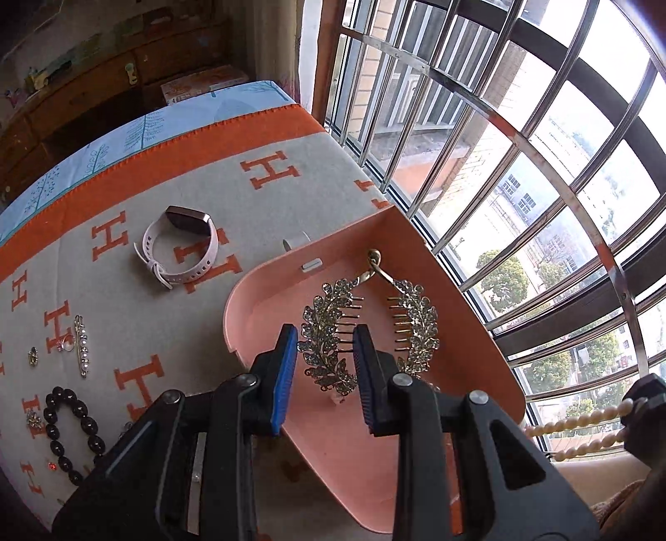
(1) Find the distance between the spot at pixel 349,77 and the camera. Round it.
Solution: 65 centimeters.
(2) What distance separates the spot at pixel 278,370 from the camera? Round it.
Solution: 9 centimeters.
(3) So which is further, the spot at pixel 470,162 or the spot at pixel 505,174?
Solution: The spot at pixel 470,162.
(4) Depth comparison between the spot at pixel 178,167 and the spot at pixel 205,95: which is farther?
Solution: The spot at pixel 205,95.
